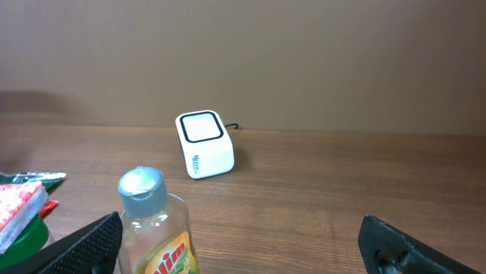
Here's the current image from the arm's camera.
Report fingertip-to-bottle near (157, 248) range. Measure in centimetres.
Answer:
~11.5 centimeters
